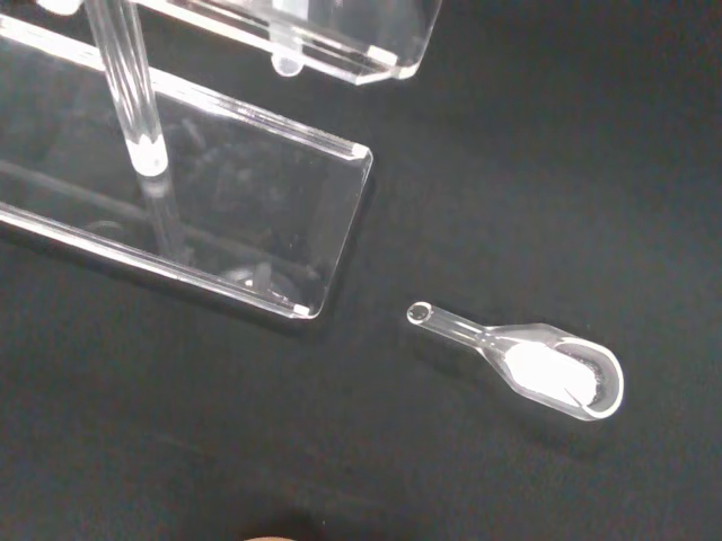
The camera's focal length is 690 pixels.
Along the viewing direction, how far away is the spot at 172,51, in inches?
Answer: approx. 14.0 in
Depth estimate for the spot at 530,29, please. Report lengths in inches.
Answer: approx. 15.7 in
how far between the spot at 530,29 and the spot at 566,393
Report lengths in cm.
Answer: approx. 21.0 cm
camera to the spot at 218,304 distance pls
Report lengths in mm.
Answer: approx. 318 mm
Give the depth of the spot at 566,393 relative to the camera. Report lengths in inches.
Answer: approx. 13.0 in
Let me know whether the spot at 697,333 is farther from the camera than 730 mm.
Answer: no
